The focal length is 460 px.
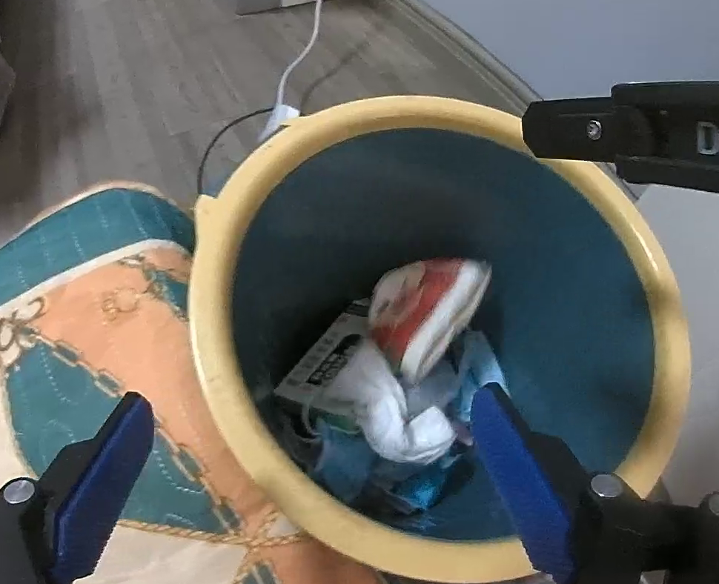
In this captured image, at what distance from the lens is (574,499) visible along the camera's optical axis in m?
0.072

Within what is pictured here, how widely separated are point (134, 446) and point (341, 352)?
28.0cm

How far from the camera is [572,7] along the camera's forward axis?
0.474 meters

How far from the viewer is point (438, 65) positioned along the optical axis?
74.2cm

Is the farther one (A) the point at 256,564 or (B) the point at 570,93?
(B) the point at 570,93

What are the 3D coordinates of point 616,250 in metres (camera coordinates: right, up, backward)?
(0.160, 0.024, -0.250)

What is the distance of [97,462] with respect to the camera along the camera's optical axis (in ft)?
0.243

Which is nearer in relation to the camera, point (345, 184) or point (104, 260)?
point (104, 260)

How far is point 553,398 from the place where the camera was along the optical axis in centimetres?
32.2

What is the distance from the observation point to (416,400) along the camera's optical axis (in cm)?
33.3

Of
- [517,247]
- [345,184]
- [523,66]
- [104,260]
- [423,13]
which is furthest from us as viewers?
[423,13]

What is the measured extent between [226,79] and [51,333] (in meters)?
0.602

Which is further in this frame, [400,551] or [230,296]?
[230,296]

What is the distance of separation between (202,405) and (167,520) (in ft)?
0.178

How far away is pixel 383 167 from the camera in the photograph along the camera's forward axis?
0.280 m

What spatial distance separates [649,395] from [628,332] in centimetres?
5.0

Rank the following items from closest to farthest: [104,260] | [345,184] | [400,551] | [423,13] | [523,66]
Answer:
1. [400,551]
2. [104,260]
3. [345,184]
4. [523,66]
5. [423,13]

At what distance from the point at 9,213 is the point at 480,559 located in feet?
2.209

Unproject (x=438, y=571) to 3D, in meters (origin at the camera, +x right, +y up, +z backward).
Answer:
(0.031, -0.102, -0.143)

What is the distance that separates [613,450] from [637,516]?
16.1 cm

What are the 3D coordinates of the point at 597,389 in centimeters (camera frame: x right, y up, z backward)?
(15.3, -6.3, -26.0)

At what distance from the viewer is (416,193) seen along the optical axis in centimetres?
30.8

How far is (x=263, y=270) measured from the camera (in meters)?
0.243
